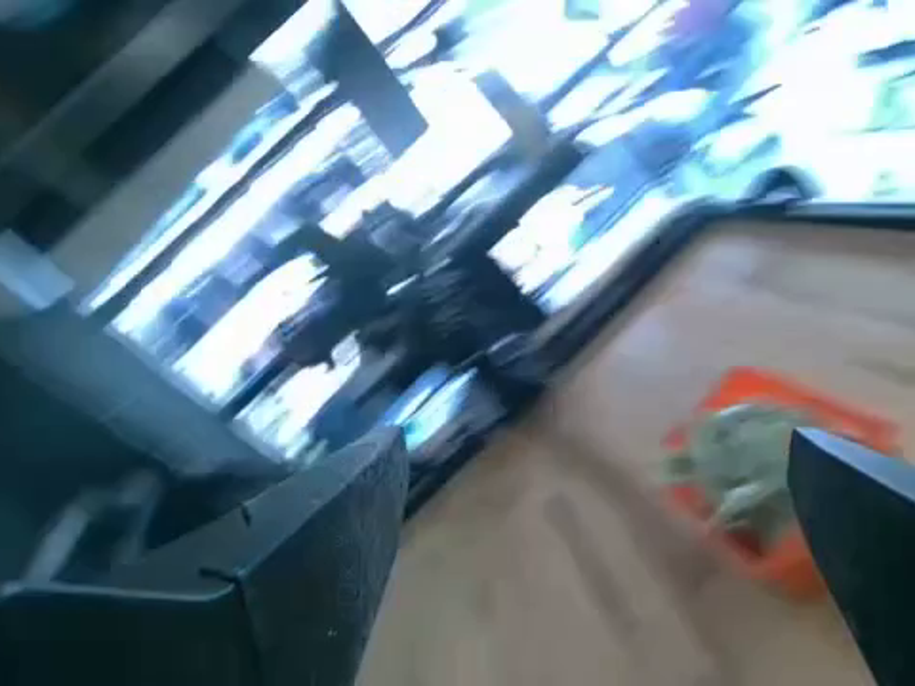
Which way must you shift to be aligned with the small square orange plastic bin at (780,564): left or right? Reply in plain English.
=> Horizontally, the small square orange plastic bin at (780,564) is offset from the gripper to the right.
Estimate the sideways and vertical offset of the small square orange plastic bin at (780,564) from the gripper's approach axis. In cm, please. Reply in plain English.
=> To line the gripper up with the small square orange plastic bin at (780,564) in its own frame, it should move 12.6 cm right and 19.0 cm down.
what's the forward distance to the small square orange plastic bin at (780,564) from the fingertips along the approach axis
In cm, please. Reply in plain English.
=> The remaining forward travel before the fingers are even with the small square orange plastic bin at (780,564) is 19.6 cm.
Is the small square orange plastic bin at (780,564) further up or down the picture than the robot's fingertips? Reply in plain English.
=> The small square orange plastic bin at (780,564) is further down in the picture.
